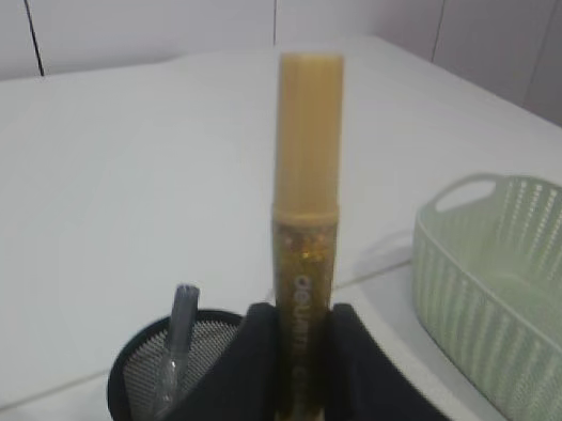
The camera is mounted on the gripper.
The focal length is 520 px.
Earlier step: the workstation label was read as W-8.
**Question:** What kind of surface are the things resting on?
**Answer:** They are on a plain white tabletop.

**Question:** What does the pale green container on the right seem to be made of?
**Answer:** Plastic, by the look of it

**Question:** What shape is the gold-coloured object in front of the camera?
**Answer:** It is a long, straight cylinder.

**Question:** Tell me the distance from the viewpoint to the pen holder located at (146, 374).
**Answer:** Around 27.5cm

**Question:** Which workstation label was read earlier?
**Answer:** W-8

